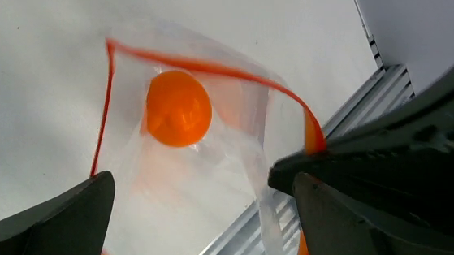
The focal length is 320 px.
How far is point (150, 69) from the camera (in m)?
0.385
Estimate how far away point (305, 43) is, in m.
0.517
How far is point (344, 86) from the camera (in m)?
0.574
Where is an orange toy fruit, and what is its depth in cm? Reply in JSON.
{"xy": [179, 109], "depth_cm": 32.3}
